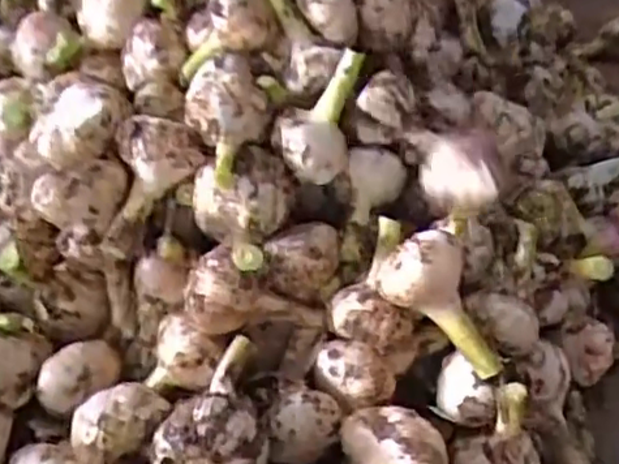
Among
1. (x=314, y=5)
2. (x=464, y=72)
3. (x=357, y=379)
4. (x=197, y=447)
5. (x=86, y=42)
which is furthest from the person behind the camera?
(x=464, y=72)

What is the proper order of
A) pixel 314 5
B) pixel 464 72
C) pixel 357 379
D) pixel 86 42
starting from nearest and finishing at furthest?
pixel 357 379
pixel 314 5
pixel 86 42
pixel 464 72

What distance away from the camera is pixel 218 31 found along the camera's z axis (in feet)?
1.63

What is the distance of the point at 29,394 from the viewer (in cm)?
46.4

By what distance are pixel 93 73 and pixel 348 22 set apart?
20.5 centimetres

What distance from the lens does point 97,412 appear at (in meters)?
0.42

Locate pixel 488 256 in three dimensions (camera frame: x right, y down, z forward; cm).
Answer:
(11.3, 1.5, 47.5)

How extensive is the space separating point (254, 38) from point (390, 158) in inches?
4.67

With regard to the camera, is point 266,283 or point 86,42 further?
point 86,42

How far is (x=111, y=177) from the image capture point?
458 millimetres

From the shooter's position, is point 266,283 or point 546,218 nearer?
point 266,283

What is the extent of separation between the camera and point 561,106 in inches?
26.67

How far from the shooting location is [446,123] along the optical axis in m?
0.52

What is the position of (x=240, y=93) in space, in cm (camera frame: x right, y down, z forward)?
(-4.1, -8.2, 45.2)

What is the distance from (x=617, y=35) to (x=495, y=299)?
0.67 m

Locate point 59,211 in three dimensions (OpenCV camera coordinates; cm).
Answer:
(-14.6, -1.2, 45.1)

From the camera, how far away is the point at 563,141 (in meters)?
0.63

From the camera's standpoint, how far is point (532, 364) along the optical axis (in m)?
0.47

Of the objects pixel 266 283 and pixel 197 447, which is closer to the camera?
pixel 197 447

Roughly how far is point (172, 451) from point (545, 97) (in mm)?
497

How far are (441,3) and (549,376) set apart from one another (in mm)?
335

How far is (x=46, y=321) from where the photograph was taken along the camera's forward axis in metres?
0.50

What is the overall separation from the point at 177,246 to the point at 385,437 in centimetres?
17.0
